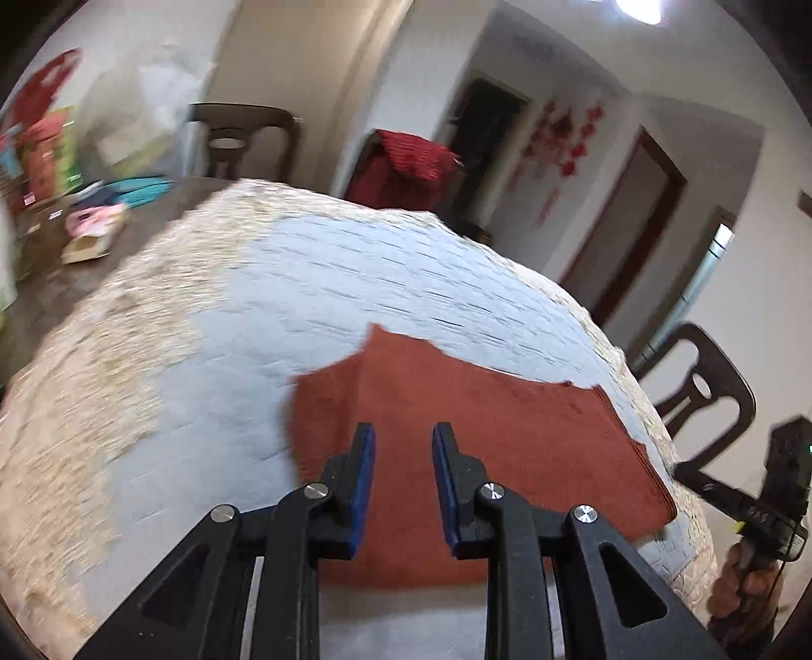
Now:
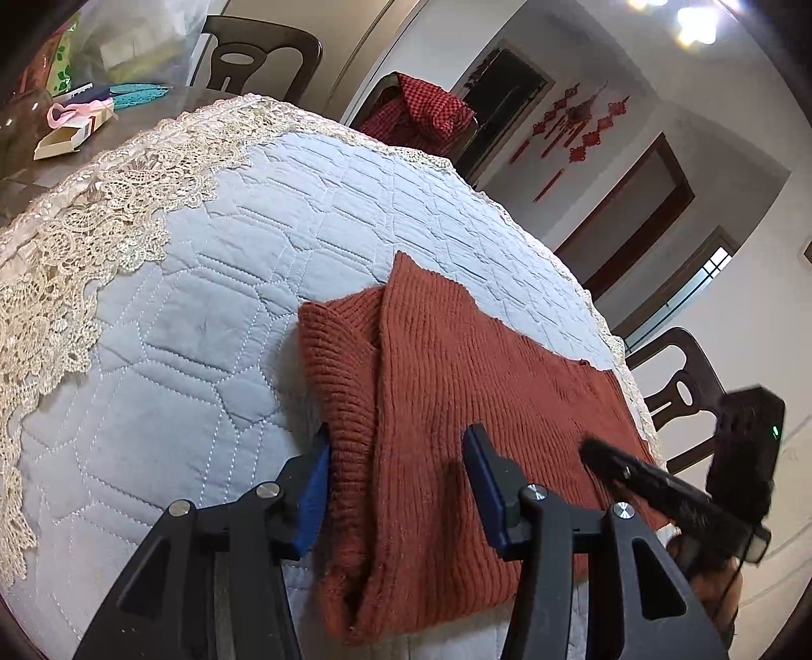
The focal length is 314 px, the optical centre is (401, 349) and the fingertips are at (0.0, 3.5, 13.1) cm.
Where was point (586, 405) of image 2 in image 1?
[566, 422]
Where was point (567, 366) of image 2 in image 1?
[543, 390]
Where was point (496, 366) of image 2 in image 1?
[463, 404]
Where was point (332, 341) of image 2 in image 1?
[318, 402]
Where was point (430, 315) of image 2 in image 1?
[395, 371]
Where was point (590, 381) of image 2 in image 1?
[571, 399]
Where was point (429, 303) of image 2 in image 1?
[397, 361]
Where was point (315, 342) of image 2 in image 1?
[305, 405]
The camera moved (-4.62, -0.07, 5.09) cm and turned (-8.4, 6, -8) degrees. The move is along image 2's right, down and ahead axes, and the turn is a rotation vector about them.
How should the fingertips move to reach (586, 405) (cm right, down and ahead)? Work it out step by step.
Match in image 1: (566, 422)
Lens distortion: too large to triangulate
Estimated depth ≈ 24.2 cm
Right of the camera ≈ 16.6 cm
Down from the camera ≈ 5.0 cm
From the fingertips = (right, down, depth) − fingertips = (16.6, 5.0, 24.2) − (0.0, 3.5, 13.1) = (16.6, 1.5, 11.1) cm
Between the fingers? no
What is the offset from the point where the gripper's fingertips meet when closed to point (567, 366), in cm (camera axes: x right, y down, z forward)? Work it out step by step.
Match in image 1: (543, 390)
Lens distortion: too large to triangulate
Estimated depth ≈ 27.2 cm
Right of the camera ≈ 16.0 cm
Down from the camera ≈ 1.6 cm
From the fingertips = (right, down, depth) − fingertips = (16.0, 1.6, 27.2) − (0.0, 3.5, 13.1) = (16.0, -1.9, 14.1) cm
Between the fingers? no
